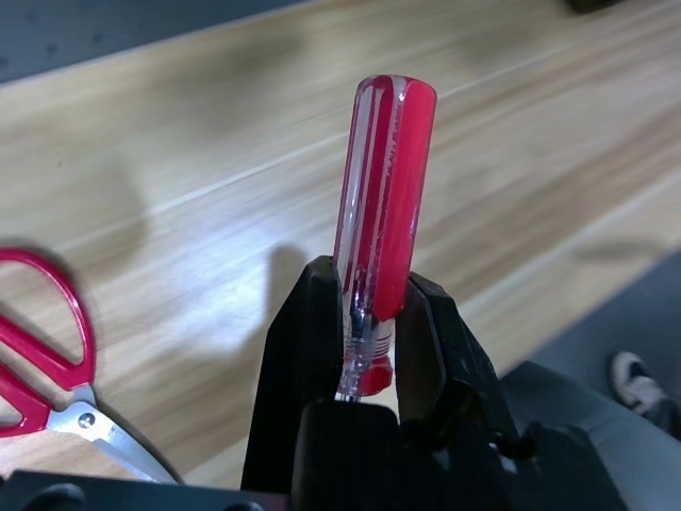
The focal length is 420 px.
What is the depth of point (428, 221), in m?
0.279
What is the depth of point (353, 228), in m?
0.107
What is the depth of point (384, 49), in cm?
30.5
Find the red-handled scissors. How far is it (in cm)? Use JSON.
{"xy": [44, 367], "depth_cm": 21.5}
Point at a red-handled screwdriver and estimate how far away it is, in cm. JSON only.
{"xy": [382, 202], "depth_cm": 10.3}
